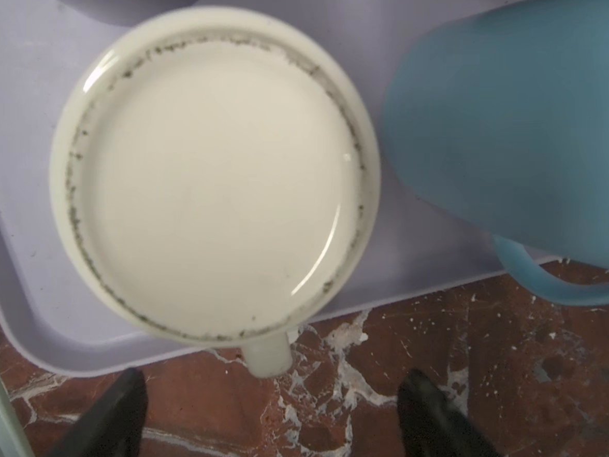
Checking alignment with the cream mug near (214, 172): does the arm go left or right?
Left.
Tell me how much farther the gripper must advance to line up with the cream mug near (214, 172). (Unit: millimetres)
15 mm.
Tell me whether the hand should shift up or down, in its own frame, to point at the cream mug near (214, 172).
Up.
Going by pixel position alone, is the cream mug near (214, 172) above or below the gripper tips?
Above.
